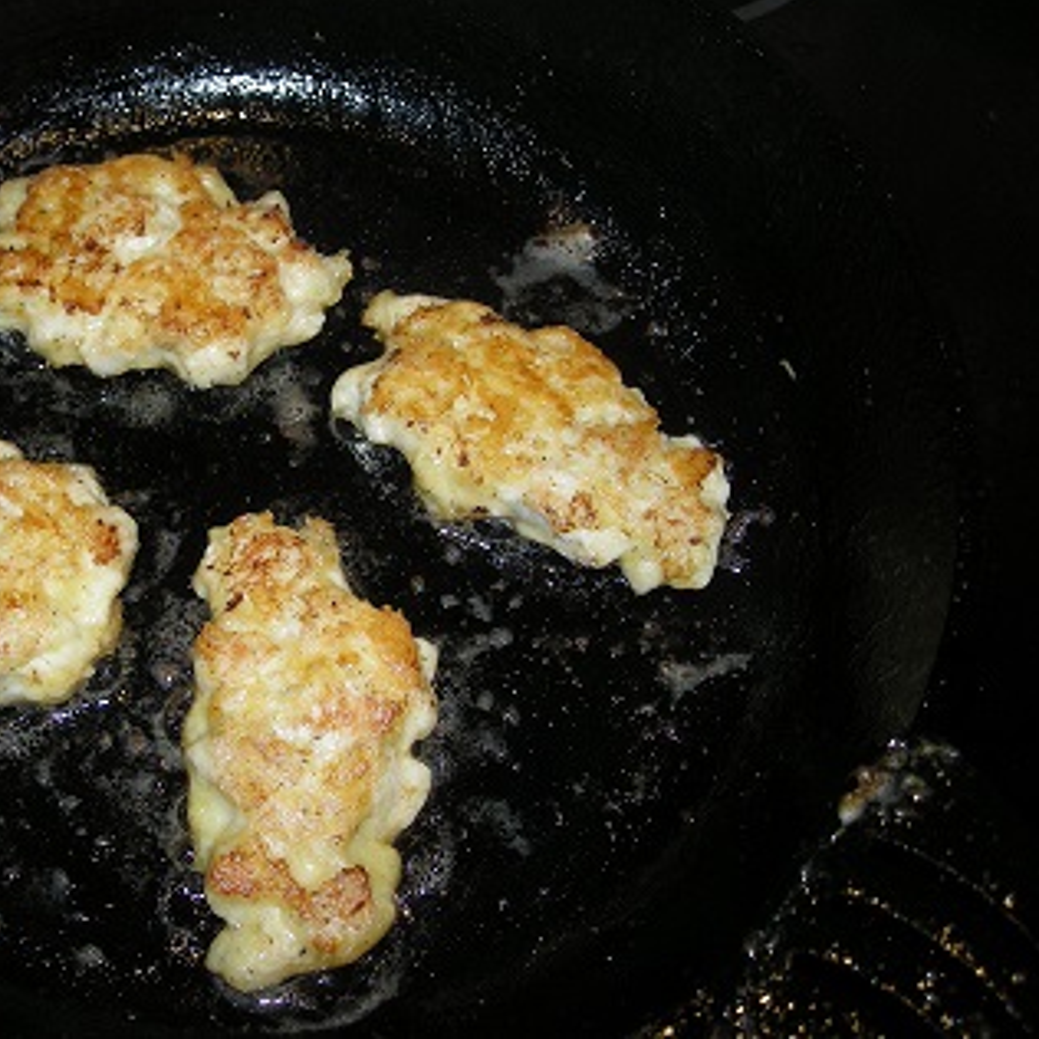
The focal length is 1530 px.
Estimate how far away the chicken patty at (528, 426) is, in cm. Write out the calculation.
Endpoints: (338, 376), (727, 519)
Real size ≈ 9.3 cm
Size in pixels = √((727 - 338)² + (519 - 376)²) = 414 px
Distance = focal length · real size / size in pixels = 1530 · 9.3 / 414 = 34.4 cm
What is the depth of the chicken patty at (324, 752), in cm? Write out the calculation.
Endpoints: (310, 518), (283, 983)
Real size ≈ 9.2 cm
Size in pixels = √((310 - 283)² + (983 - 518)²) = 466 px
Distance = focal length · real size / size in pixels = 1530 · 9.2 / 466 = 30.2 cm
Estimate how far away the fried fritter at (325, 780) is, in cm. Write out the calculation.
Endpoints: (307, 518), (277, 986)
Real size ≈ 9.2 cm
Size in pixels = √((307 - 277)² + (986 - 518)²) = 469 px
Distance = focal length · real size / size in pixels = 1530 · 9.2 / 469 = 30.0 cm
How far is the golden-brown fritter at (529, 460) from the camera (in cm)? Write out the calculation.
Endpoints: (335, 381), (727, 523)
Real size ≈ 9.3 cm
Size in pixels = √((727 - 335)² + (523 - 381)²) = 417 px
Distance = focal length · real size / size in pixels = 1530 · 9.3 / 417 = 34.1 cm
